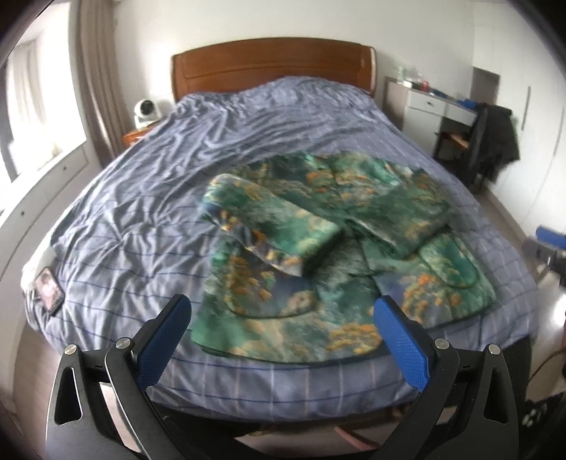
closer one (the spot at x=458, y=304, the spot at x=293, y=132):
spot at x=458, y=304
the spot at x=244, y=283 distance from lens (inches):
13.0
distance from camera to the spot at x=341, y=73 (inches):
57.6
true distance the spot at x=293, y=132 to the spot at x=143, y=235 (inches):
29.3
